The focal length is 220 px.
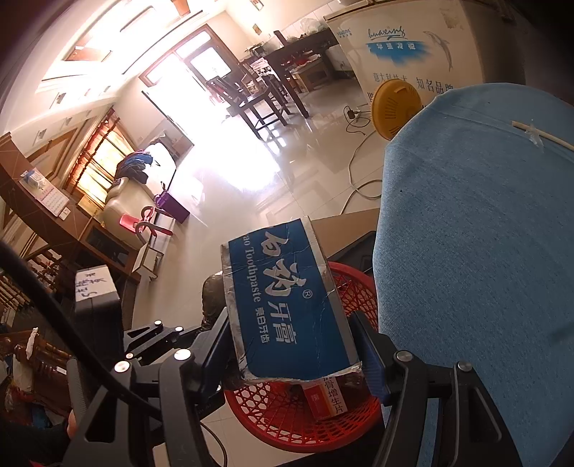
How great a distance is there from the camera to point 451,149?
18.1 cm

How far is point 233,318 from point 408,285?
0.127 m

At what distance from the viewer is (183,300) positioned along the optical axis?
4.541 ft

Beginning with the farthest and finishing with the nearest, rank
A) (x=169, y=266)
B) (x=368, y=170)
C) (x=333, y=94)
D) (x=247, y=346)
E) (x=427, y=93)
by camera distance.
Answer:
(x=333, y=94), (x=169, y=266), (x=368, y=170), (x=427, y=93), (x=247, y=346)

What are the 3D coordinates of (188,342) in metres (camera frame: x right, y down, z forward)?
(-0.102, 0.089, 0.190)

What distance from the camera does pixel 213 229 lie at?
64.83 inches

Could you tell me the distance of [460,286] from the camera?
0.410 feet

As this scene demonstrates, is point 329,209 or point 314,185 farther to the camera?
point 314,185

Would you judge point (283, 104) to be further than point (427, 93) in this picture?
Yes

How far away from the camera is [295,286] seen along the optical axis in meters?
0.108

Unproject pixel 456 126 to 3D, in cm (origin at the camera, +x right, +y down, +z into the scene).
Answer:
(21.7, -16.5, 19.1)

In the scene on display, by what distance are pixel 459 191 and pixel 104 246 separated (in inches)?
106.99

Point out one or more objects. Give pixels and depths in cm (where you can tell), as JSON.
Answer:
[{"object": "blue toothpaste box", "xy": [287, 305], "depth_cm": 10.2}, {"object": "small orange box", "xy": [325, 399]}]

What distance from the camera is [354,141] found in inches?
51.34

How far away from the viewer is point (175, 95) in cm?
316.8

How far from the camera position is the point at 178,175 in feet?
10.517

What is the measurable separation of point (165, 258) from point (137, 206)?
92.9 centimetres

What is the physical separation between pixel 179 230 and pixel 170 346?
2120 millimetres
